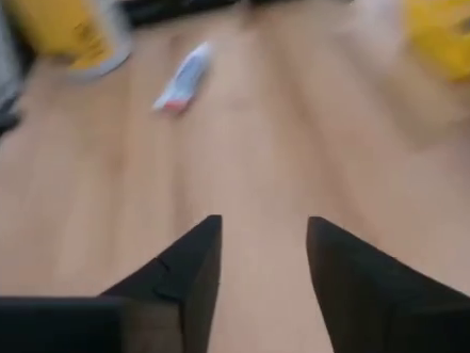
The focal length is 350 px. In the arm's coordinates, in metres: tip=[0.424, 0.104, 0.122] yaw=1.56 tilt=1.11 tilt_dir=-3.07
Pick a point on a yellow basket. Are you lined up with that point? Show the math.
Yellow basket: at (448, 0)
Going straight down, the gripper lands at: (291, 348)
Error right in the image: about 0.205 m
Error up in the image: about 0.331 m
Image right, in the arm's axes = (cos(yaw), sin(yaw)) = (cos(1.56), sin(1.56)) = (0.011, 1.000)
Image up, in the arm's axes = (-sin(yaw), cos(yaw)) = (-1.000, 0.011)
Move = error right * image right + error up * image up = 0.205 * (0.011, 1.000) + 0.331 * (-1.000, 0.011) = (-0.329, 0.209) m
New position = tip + move = (0.424, 0.104) + (-0.329, 0.209) = (0.095, 0.313) m
Length of the move = sqrt((-0.329)^2 + 0.209^2) = 0.390 m
Lined up (within 0.02 m)? 0.390 >= 0.02, so no
